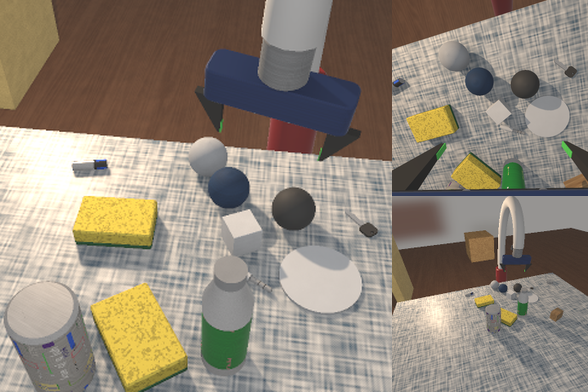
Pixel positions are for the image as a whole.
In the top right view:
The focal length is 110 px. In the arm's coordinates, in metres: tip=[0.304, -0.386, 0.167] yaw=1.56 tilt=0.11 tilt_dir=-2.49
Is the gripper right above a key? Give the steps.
Key: pixel (567, 70)
Where the gripper would land: (507, 104)
Error right in the image: about 0.126 m
Error up in the image: about 0.074 m
Image right, in the arm's axes = (cos(yaw), sin(yaw)) = (cos(1.56), sin(1.56)) = (0.011, 1.000)
Image up, in the arm's axes = (-sin(yaw), cos(yaw)) = (-1.000, 0.011)
Move = error right * image right + error up * image up = 0.126 * (0.011, 1.000) + 0.074 * (-1.000, 0.011) = (-0.073, 0.127) m
New position = tip + move = (0.304, -0.386) + (-0.073, 0.127) = (0.231, -0.259) m
Length of the move = sqrt((-0.073)^2 + 0.127^2) = 0.146 m
Lined up (within 0.02 m)? 0.146 >= 0.02, so no
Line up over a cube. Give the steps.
Cube: pixel (499, 111)
Where the gripper would land: (507, 104)
Error right in the image: about -0.017 m
Error up in the image: about -0.005 m
Image right, in the arm's axes = (cos(yaw), sin(yaw)) = (cos(1.56), sin(1.56)) = (0.011, 1.000)
Image up, in the arm's axes = (-sin(yaw), cos(yaw)) = (-1.000, 0.011)
Move = error right * image right + error up * image up = -0.017 * (0.011, 1.000) + (-0.005) * (-1.000, 0.011) = (0.005, -0.017) m
New position = tip + move = (0.304, -0.386) + (0.005, -0.017) = (0.309, -0.403) m
Length of the move = sqrt(0.005^2 + (-0.017)^2) = 0.018 m
Lined up already (within 0.02 m)? 0.018 < 0.02, so yes
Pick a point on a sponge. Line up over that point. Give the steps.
Sponge: pixel (433, 123)
Where the gripper would land: (507, 104)
Error right in the image: about -0.169 m
Error up in the image: about -0.039 m
Image right, in the arm's axes = (cos(yaw), sin(yaw)) = (cos(1.56), sin(1.56)) = (0.011, 1.000)
Image up, in the arm's axes = (-sin(yaw), cos(yaw)) = (-1.000, 0.011)
Move = error right * image right + error up * image up = -0.169 * (0.011, 1.000) + (-0.039) * (-1.000, 0.011) = (0.037, -0.169) m
New position = tip + move = (0.304, -0.386) + (0.037, -0.169) = (0.341, -0.555) m
Length of the move = sqrt(0.037^2 + (-0.169)^2) = 0.173 m
Lined up already (within 0.02 m)? 0.173 >= 0.02, so no
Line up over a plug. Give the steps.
Plug: pixel (511, 129)
Where the gripper would land: (507, 104)
Error right in the image: about 0.008 m
Error up in the image: about -0.059 m
Image right, in the arm's axes = (cos(yaw), sin(yaw)) = (cos(1.56), sin(1.56)) = (0.011, 1.000)
Image up, in the arm's axes = (-sin(yaw), cos(yaw)) = (-1.000, 0.011)
Move = error right * image right + error up * image up = 0.008 * (0.011, 1.000) + (-0.059) * (-1.000, 0.011) = (0.059, 0.007) m
New position = tip + move = (0.304, -0.386) + (0.059, 0.007) = (0.363, -0.379) m
Length of the move = sqrt(0.059^2 + 0.007^2) = 0.059 m
Lined up already (within 0.02 m)? 0.059 >= 0.02, so no
